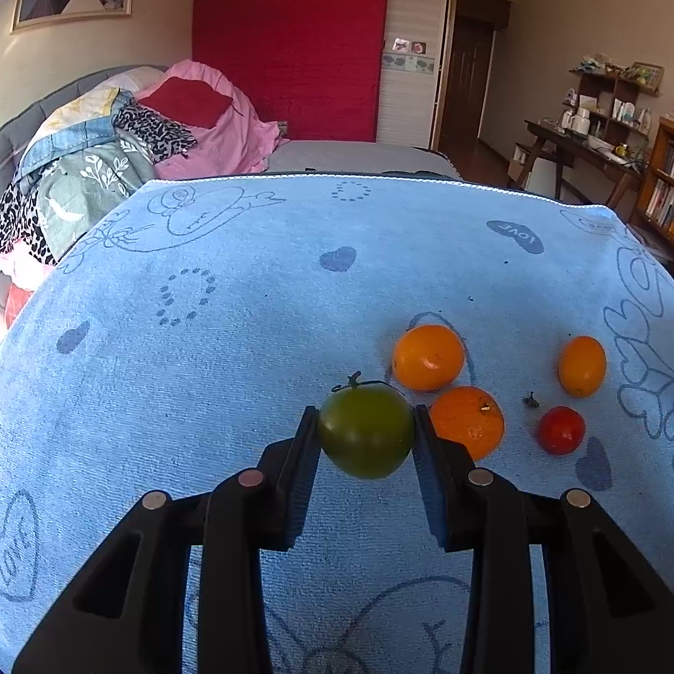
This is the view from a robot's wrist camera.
Grasp planning: width of the green tomato? 3.5cm.
Depth estimate for the green tomato, please. 10.1cm.
